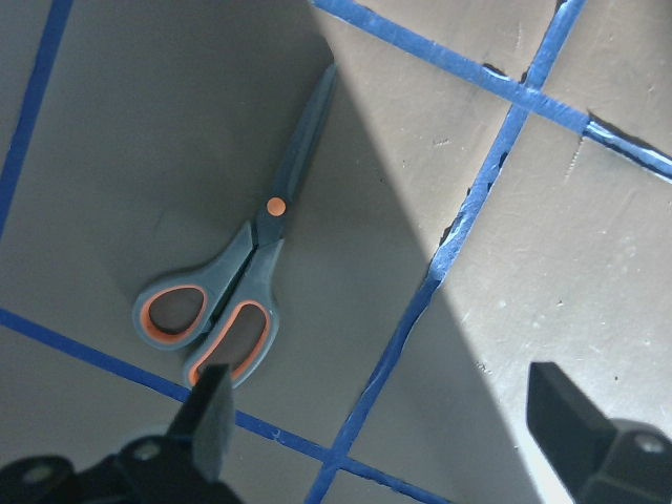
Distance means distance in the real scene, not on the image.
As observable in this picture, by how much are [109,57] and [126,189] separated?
0.069 meters

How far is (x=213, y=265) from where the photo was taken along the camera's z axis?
0.889 feet

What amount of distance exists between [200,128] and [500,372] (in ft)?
0.719

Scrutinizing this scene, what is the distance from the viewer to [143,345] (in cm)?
29.0

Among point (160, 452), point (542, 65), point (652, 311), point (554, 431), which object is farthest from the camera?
point (652, 311)

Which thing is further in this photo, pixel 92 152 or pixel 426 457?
pixel 426 457

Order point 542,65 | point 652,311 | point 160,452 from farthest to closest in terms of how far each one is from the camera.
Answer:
point 652,311 > point 542,65 > point 160,452

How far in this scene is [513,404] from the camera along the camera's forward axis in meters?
0.293

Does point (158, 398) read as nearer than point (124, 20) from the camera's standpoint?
No

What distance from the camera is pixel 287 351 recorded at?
28.9 centimetres

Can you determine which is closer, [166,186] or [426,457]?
[166,186]

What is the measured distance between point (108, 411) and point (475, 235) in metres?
0.243

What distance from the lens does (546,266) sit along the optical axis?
0.275m

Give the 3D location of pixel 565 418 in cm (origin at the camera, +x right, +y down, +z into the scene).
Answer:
(5.4, 4.1, 11.9)

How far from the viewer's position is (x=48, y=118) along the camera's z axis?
10.41 inches

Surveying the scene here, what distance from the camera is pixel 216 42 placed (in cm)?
25.4

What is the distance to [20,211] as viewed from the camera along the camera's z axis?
0.904 feet

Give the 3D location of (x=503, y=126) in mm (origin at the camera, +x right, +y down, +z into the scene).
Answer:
(84, -66, 259)

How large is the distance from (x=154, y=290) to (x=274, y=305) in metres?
0.067

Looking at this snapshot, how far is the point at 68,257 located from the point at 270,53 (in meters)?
0.162

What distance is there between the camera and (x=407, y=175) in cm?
26.6

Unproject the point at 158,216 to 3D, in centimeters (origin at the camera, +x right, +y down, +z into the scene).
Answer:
(-10.4, -1.9, 27.4)

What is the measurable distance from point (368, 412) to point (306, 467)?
0.054m
